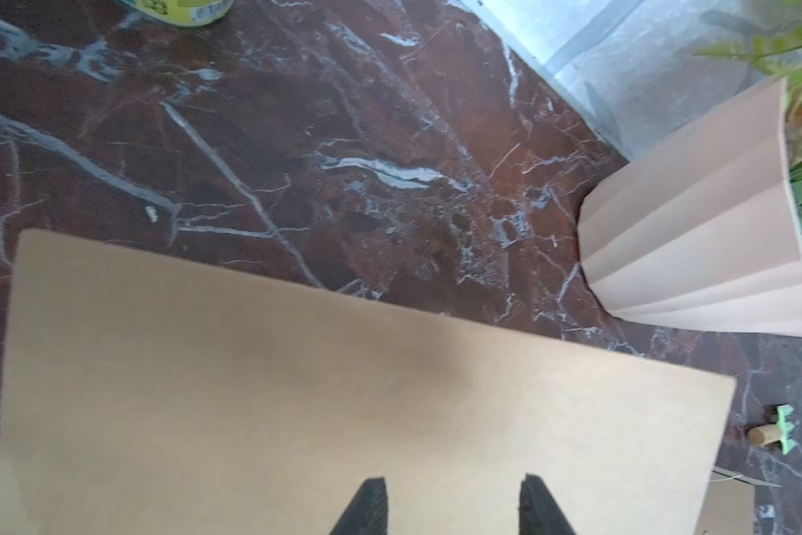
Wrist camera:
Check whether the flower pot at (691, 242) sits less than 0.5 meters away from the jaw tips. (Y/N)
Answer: Y
